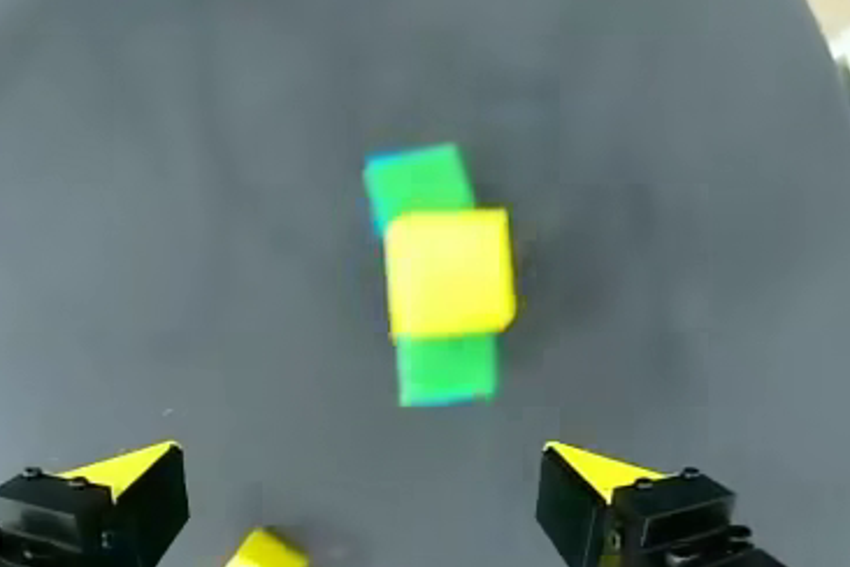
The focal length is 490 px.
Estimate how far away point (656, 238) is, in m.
0.207
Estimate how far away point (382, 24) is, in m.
0.222
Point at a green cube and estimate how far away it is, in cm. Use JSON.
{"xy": [407, 180], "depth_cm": 15.8}
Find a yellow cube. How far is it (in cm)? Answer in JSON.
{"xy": [449, 261], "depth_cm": 12.6}
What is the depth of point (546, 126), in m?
0.213
